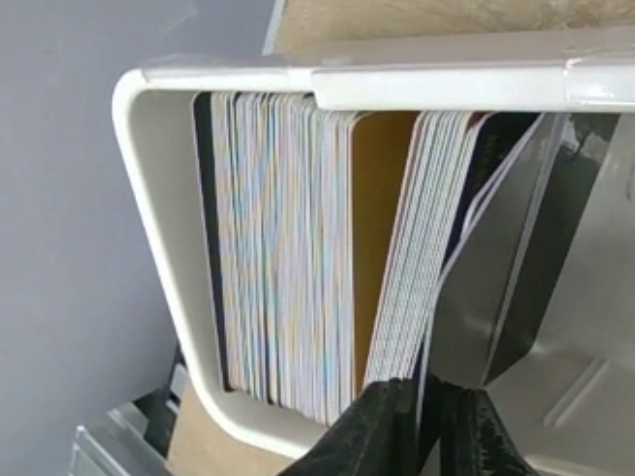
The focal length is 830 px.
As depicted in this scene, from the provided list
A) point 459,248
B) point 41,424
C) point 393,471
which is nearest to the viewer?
point 393,471

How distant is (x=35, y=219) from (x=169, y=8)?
8.8 centimetres

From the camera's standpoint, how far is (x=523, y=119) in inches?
5.68

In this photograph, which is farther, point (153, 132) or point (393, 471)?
point (153, 132)

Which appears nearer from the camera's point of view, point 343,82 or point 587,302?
point 343,82

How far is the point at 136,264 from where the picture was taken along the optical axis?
1.211 ft

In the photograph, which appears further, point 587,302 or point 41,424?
point 41,424

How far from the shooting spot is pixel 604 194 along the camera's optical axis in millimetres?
189

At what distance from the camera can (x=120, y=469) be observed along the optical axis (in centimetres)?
43.4

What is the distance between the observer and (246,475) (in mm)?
359

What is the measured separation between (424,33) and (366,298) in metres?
0.074

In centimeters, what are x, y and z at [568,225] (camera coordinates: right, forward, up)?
(5.9, 18.8, 0.3)

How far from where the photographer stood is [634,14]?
171 mm

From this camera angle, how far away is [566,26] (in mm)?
184

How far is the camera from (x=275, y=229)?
0.620 feet

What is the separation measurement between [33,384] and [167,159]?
0.697ft

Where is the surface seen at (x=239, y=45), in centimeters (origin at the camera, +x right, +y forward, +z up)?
(-2.6, 31.3, 6.9)

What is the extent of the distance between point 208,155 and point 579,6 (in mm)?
89

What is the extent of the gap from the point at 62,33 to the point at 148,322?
176 millimetres

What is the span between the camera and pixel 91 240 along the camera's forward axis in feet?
1.118

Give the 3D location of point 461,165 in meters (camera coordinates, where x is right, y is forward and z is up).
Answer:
(0.026, 0.147, 0.013)

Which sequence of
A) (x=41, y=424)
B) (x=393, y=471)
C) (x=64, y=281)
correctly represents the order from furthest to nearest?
(x=41, y=424) > (x=64, y=281) > (x=393, y=471)
